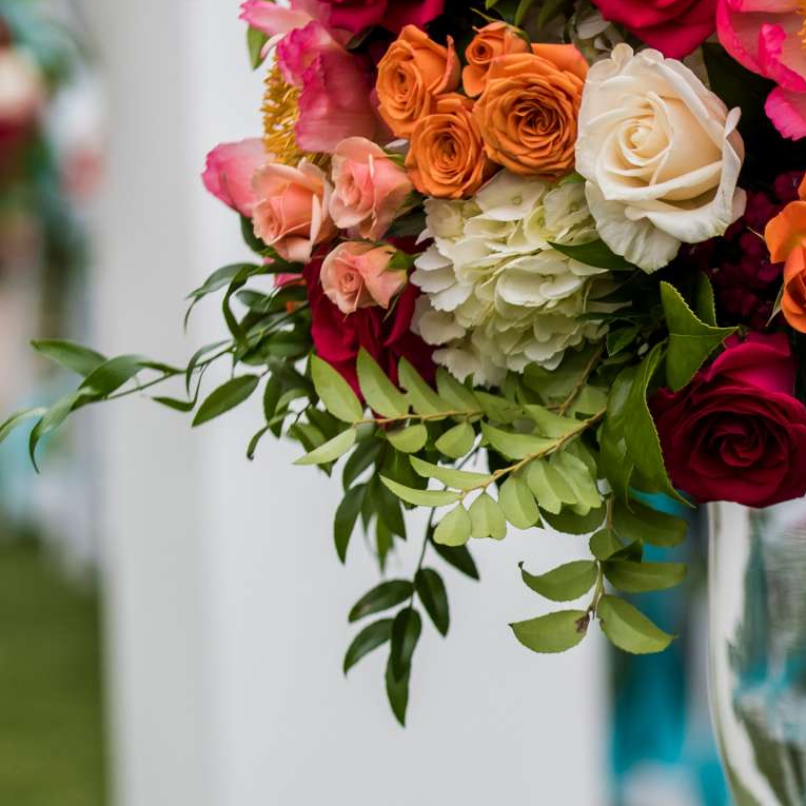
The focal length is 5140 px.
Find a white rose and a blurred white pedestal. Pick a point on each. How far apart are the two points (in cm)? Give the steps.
White rose: pixel (655, 156), depth ≈ 191.7 cm
Blurred white pedestal: pixel (289, 766), depth ≈ 366.0 cm
Gap in the image plane ≈ 47.0 cm
Depth gap = 366.0 − 191.7 = 174.3 cm
Straight-line distance = √(gap in the image plane² + depth gap²) = √(47.0² + 174.3²) = 180.5 cm
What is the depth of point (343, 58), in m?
2.017
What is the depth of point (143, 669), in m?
3.800
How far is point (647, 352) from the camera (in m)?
1.956
